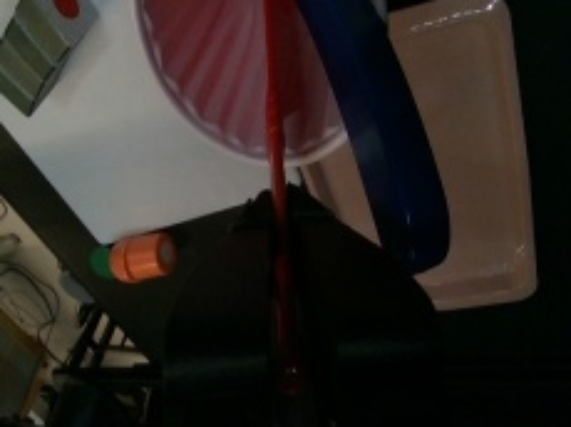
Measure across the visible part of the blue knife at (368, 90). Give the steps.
Real size ≈ 2.1 cm
Edges: (339, 102), (402, 78)
Size in pixels = sqrt((402 - 339)^2 + (102 - 78)^2) = 67 px
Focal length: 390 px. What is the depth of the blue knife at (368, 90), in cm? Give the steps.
Depth = focal length * real size / size in pixels = 390 * 2.1 / 67 = 12.2 cm
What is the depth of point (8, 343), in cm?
216.8
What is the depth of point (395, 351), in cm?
7.1
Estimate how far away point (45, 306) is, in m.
2.159
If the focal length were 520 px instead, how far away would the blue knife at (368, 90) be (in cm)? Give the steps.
Depth = focal length * real size / size in pixels = 520 * 2.1 / 67 = 16.3 cm
